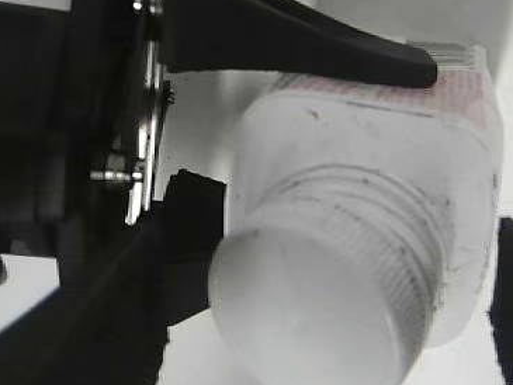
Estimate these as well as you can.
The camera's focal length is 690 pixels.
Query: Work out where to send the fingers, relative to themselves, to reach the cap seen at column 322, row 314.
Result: Left by 0.2 cm, down by 0.4 cm, back by 0.6 cm
